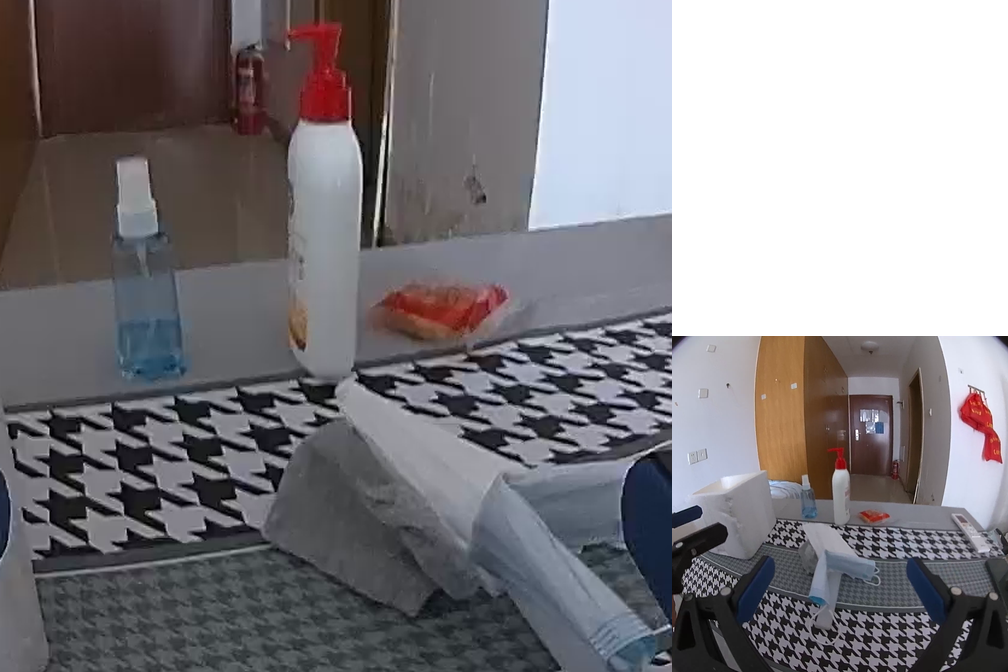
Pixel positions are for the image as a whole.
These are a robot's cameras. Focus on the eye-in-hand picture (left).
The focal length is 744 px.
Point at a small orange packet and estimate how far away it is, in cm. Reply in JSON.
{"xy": [444, 308], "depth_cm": 46.9}
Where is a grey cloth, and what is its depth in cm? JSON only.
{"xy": [350, 516], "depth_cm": 29.8}
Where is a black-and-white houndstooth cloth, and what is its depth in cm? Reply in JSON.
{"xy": [186, 464], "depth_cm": 35.9}
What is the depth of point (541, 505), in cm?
27.7
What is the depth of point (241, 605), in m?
0.275
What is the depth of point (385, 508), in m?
0.275
